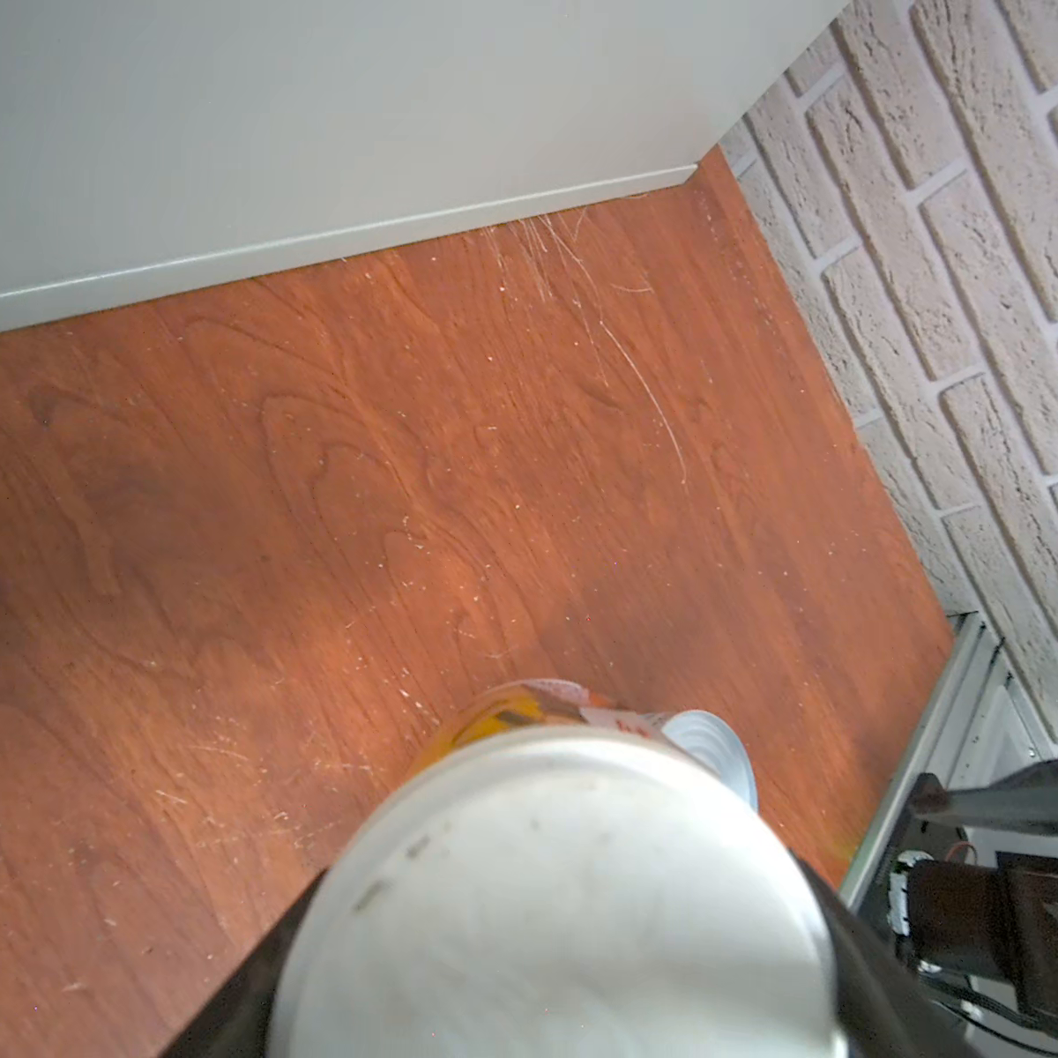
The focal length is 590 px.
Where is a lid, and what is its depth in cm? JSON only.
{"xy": [565, 901], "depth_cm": 6.6}
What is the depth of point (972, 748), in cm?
54.6
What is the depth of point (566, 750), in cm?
7.1
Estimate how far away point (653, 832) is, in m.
0.068
